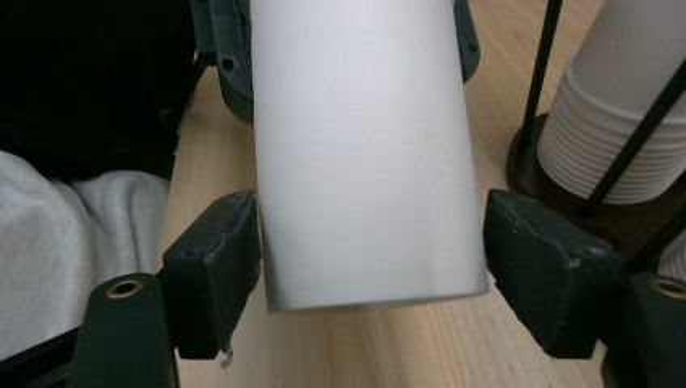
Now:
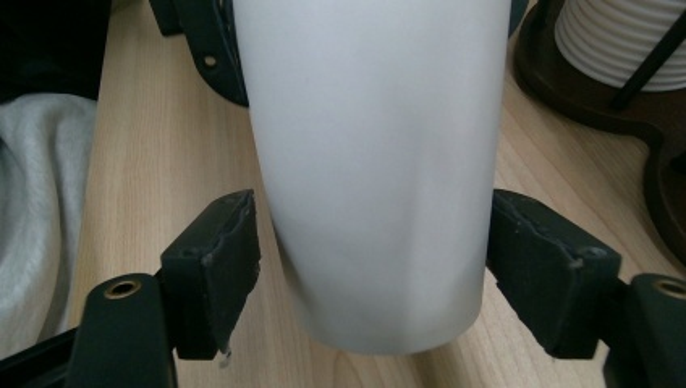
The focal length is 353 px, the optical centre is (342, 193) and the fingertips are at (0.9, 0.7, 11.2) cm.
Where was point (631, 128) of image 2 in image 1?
[598, 232]
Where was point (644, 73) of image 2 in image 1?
[606, 184]
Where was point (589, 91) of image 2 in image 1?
[564, 201]
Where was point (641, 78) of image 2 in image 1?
[604, 188]
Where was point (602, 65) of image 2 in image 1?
[575, 178]
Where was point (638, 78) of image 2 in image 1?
[601, 189]
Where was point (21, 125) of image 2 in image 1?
[109, 196]
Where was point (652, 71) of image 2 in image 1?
[612, 182]
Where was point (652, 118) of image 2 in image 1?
[614, 227]
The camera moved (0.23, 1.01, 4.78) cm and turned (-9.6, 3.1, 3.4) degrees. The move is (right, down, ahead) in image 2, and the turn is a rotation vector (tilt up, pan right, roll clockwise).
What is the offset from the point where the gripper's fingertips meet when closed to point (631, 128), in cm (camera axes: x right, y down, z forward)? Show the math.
Match in image 1: (598, 232)
Lens distortion: small
With the camera's turn undone = (598, 232) rotated by (9.6, -3.1, -3.4) degrees = (570, 158)
Shift in x = 570 − 631 = -61 px
Pixels from centre = 570 − 342 = 228 px
Depth = (focal length × move right − pixels from centre × move ahead) / shift = (353 × 0.23 − 228 × 4.78) / (-61) = (81.19 − 1089.84) / (-61) = -1008.65 / (-61) = 16.5 cm
Right of the camera ≈ 13.7 cm
Down from the camera ≈ -3.1 cm
Offset = (right, down, depth) − fingertips = (13.7, -3.1, 16.5) − (0.9, 0.7, 11.2) = (12.8, -3.8, 5.3) cm
Is that point where the fingertips would close? no
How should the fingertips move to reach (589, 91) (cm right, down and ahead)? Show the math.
Match in image 1: (564, 201)
Lens distortion: small
With the camera's turn undone = (564, 201) rotated by (9.6, -3.1, -3.4) degrees = (539, 130)
Shift in x = 539 − 589 = -50 px
Pixels from centre = 539 − 342 = 197 px
Depth = (focal length × move right − pixels from centre × move ahead) / shift = (353 × 0.23 − 197 × 4.78) / (-50) = (81.19 − 941.66) / (-50) = -860.47 / (-50) = 17.2 cm
Right of the camera ≈ 12.2 cm
Down from the camera ≈ -5.1 cm
Offset = (right, down, depth) − fingertips = (12.2, -5.1, 17.2) − (0.9, 0.7, 11.2) = (11.3, -5.8, 6.0) cm
Is that point where the fingertips would close? no
